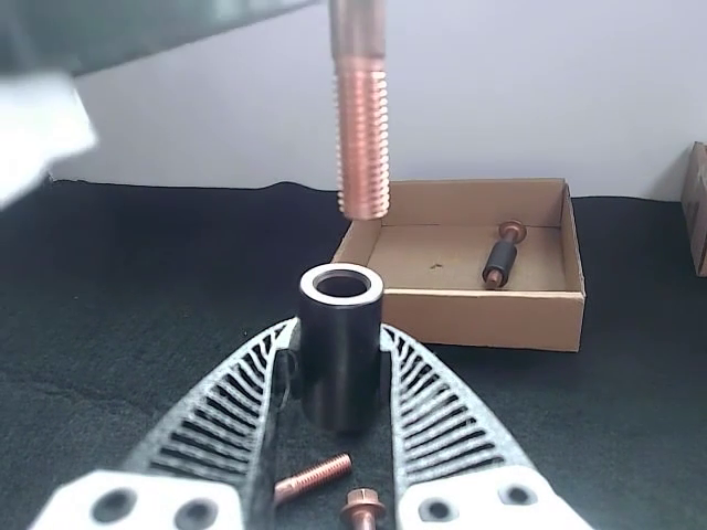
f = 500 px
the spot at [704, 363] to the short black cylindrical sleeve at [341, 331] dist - 27cm
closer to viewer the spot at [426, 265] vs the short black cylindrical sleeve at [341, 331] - the short black cylindrical sleeve at [341, 331]
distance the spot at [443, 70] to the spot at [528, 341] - 25cm
